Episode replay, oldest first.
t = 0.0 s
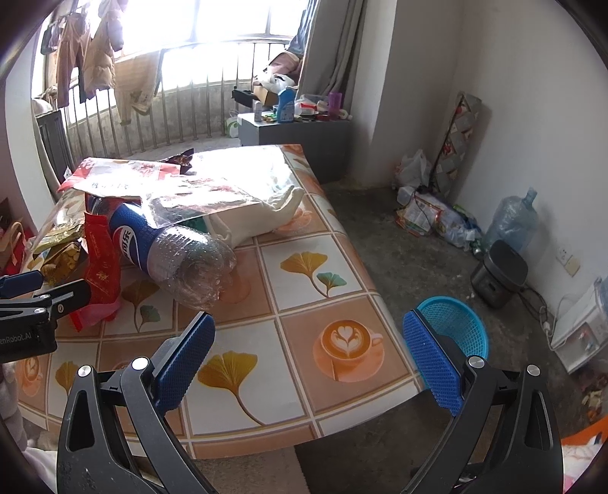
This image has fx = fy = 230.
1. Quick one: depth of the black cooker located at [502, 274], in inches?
27.5 in
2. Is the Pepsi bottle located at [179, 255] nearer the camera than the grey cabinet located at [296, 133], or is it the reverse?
the Pepsi bottle
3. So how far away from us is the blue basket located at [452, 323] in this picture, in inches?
23.1 in
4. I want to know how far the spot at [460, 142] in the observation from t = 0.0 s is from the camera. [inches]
42.8 in
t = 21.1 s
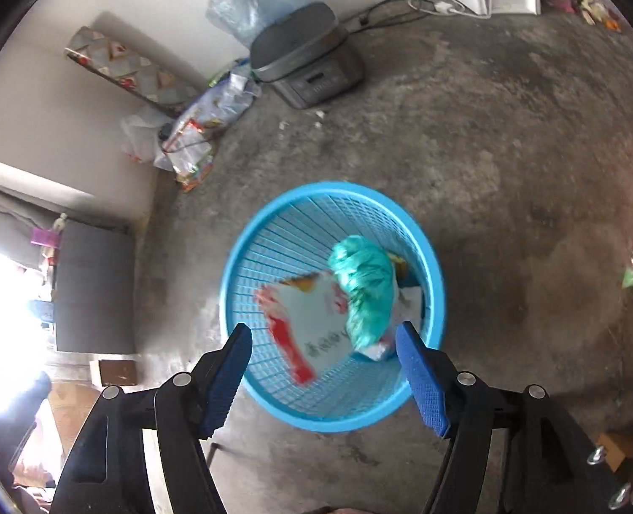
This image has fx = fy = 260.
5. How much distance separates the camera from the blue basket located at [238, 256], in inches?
13.3 in
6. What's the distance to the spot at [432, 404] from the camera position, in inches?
2.7 in
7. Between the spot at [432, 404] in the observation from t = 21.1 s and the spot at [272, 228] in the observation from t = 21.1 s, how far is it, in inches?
12.1 in
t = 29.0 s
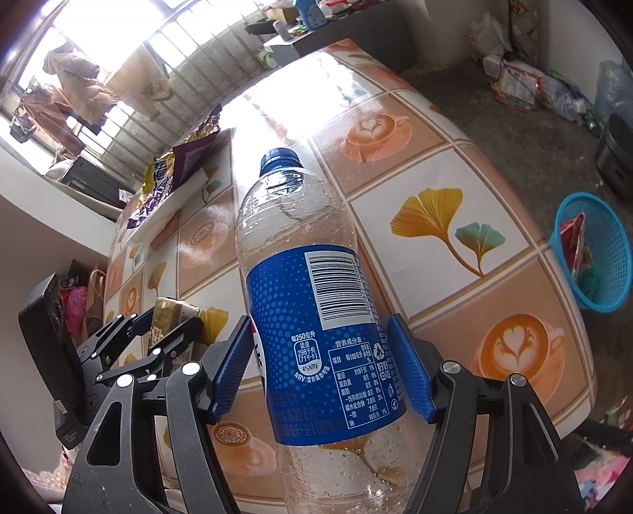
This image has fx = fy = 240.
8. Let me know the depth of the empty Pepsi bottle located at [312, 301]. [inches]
3.6 in
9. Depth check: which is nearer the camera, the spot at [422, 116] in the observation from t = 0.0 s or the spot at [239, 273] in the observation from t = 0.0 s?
the spot at [239, 273] in the observation from t = 0.0 s
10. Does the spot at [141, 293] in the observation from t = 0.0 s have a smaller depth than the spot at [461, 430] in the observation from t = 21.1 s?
no
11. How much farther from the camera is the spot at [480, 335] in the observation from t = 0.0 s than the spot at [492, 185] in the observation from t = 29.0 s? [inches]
14.1 in
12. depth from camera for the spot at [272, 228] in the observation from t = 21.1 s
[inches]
13.7 in
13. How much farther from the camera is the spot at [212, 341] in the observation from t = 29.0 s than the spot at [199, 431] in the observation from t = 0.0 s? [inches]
2.4 in
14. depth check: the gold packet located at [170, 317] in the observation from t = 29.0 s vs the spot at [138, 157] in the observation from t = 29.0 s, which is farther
the spot at [138, 157] in the observation from t = 29.0 s
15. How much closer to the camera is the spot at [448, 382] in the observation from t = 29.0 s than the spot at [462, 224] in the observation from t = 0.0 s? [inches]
40.8 in
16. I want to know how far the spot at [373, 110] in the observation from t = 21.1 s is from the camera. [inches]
20.4 in
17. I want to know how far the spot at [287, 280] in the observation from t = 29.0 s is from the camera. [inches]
3.8 in
